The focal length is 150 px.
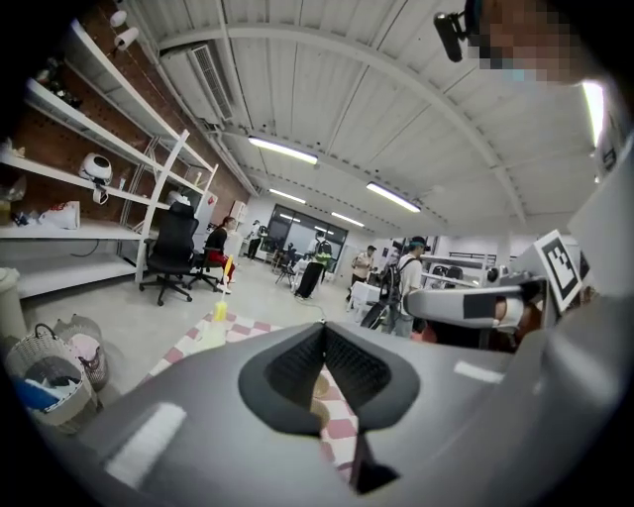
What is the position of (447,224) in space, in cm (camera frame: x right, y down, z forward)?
(323.9, -70.6, 310.5)

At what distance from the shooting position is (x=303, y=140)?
2226mm

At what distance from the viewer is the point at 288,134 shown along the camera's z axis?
2148 mm

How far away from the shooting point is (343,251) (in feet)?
17.263

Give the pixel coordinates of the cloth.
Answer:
(336, 432)

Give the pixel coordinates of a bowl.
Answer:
[319,386]

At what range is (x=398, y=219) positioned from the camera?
13.881 ft

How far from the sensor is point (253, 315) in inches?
72.29

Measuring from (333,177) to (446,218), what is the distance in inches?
114.99

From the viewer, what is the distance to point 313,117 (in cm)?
167.0

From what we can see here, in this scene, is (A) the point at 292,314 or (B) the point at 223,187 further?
(B) the point at 223,187

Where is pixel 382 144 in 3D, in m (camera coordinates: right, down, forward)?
(0.898, -1.561, 1.783)

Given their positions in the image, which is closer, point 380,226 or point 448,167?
point 448,167

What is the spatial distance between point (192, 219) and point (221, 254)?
2.190ft

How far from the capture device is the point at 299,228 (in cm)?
507.1

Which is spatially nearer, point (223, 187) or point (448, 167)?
point (448, 167)

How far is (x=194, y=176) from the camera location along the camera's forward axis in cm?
207.6

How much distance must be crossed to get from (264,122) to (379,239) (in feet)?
16.392

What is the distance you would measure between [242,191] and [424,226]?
19.825ft
